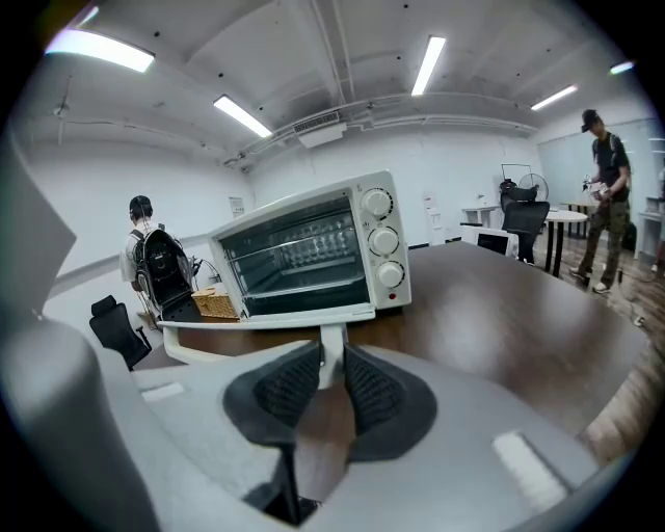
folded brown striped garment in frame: nope
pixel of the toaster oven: (x=313, y=250)
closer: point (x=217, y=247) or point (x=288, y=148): point (x=217, y=247)
